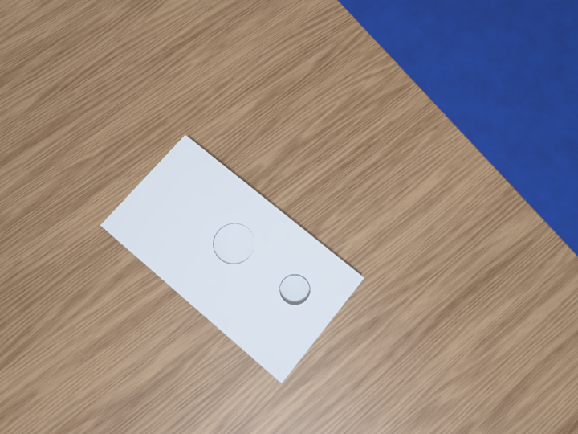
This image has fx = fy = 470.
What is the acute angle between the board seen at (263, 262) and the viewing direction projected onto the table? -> ~50 degrees
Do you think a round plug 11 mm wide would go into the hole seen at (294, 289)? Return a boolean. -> true
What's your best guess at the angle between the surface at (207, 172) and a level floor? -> ~0 degrees
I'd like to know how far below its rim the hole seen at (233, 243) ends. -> ~3 mm
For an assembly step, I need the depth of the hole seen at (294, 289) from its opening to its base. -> ~10 mm
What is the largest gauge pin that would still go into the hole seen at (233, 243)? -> ~32 mm
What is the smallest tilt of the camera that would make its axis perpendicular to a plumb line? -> ~76 degrees
